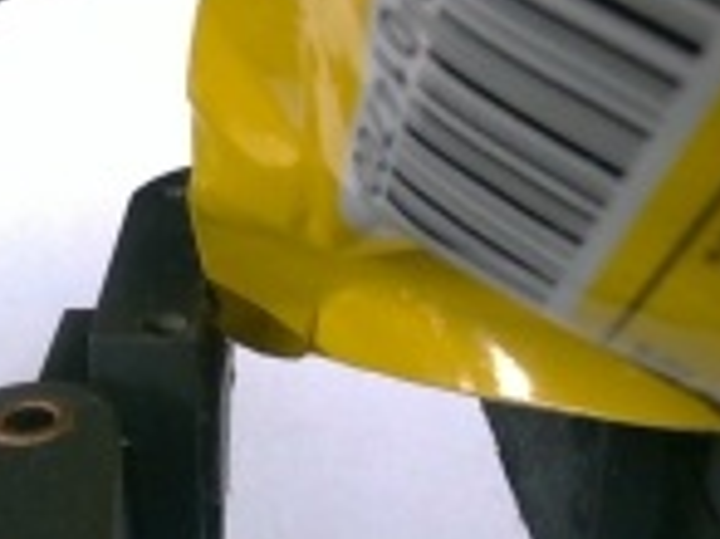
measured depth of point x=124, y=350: 7.8 cm
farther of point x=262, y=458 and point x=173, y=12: point x=173, y=12
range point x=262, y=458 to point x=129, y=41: 16.5 cm
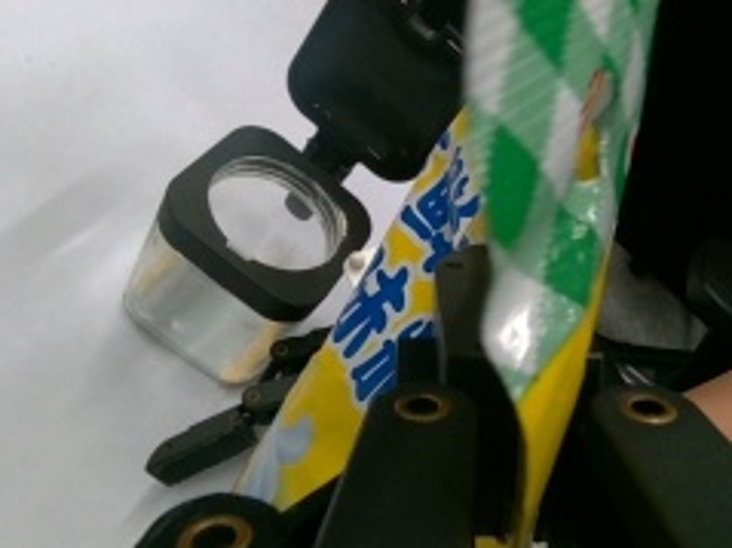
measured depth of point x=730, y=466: 6.1 cm
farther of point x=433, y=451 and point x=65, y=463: point x=65, y=463
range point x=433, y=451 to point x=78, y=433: 24.7 cm
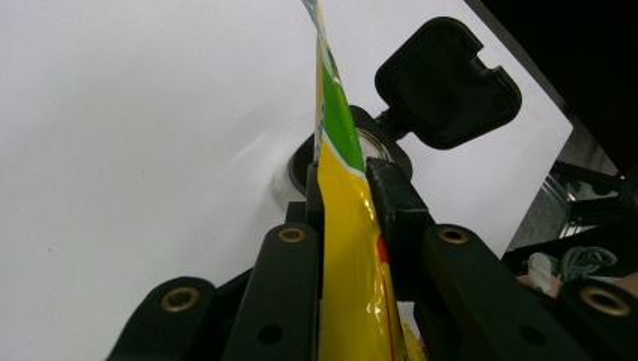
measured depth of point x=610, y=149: 126.0 cm
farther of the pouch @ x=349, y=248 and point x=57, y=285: point x=57, y=285
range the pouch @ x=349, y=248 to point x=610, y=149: 163.5 cm
